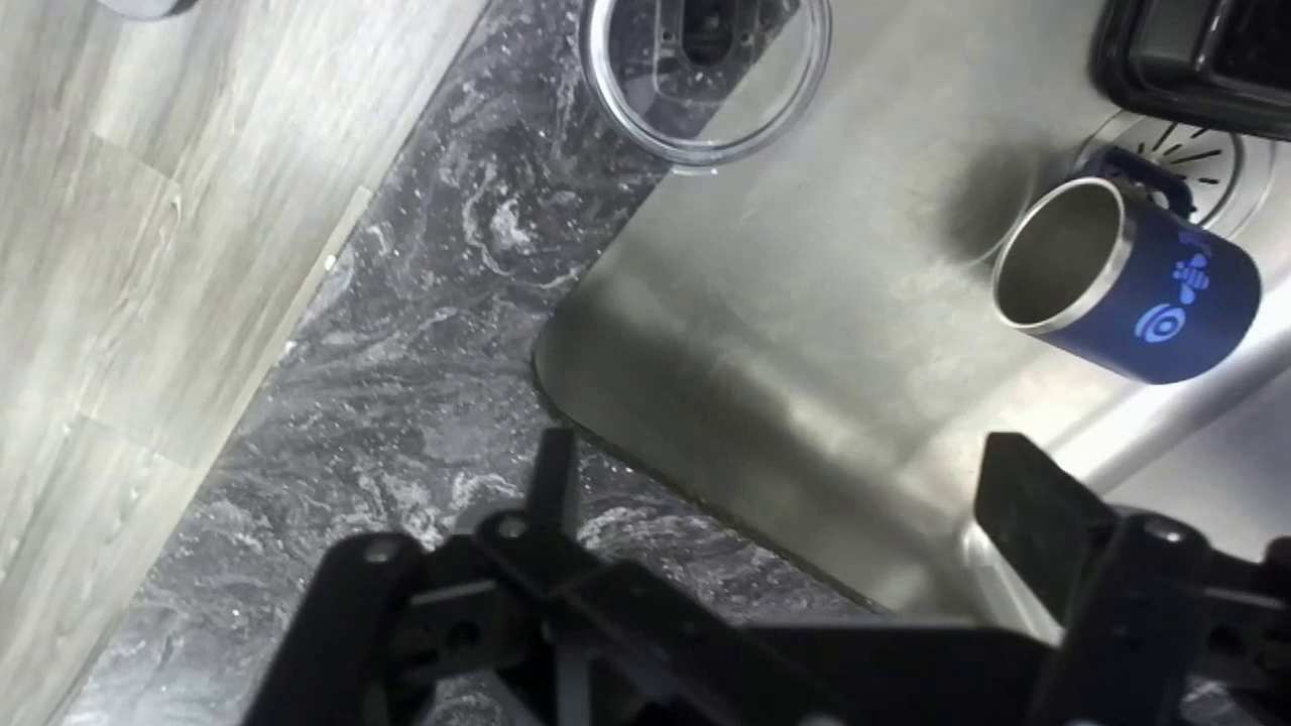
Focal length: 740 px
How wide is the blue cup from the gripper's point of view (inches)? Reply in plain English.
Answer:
To fit around the blue cup, the fingers should spread 3.5 in.
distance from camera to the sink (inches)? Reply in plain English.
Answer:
Judging by eye, the sink is 19.2 in from the camera.
